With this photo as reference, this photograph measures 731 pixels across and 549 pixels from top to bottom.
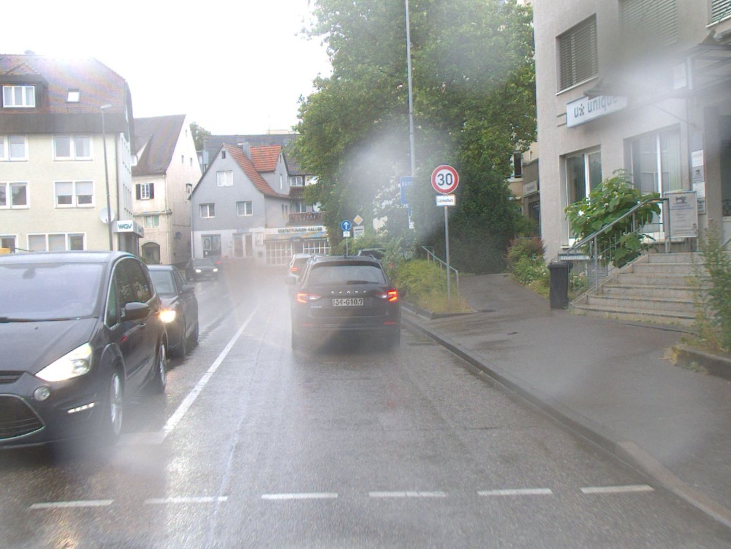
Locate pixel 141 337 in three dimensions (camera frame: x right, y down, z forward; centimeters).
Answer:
(-216, 58, 859)

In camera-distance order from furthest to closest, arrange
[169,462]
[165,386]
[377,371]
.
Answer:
[377,371]
[165,386]
[169,462]

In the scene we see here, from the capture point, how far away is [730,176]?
17576 millimetres

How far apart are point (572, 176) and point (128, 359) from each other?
726 inches

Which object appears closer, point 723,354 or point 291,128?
point 723,354

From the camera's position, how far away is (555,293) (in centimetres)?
1862

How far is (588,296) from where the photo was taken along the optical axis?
1725 centimetres

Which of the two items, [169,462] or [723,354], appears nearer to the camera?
[169,462]

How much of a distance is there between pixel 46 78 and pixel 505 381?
52743mm

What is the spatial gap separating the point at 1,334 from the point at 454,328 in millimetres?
10666

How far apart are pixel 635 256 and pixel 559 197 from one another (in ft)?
21.3

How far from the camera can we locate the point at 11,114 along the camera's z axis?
53279 mm

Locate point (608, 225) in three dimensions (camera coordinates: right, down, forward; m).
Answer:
(5.09, -0.98, 18.31)

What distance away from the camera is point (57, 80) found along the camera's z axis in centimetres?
5667

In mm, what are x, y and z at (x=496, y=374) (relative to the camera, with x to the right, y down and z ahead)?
(1651, 1200, 11088)

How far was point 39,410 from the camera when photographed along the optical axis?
665 centimetres

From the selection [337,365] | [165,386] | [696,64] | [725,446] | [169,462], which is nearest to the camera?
[725,446]

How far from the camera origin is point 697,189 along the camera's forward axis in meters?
17.7

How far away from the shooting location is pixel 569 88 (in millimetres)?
23998

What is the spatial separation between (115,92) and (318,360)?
47.5 metres

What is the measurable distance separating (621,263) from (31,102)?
148 ft

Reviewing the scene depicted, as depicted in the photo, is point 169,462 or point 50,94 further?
point 50,94

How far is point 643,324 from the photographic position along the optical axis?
45.3ft
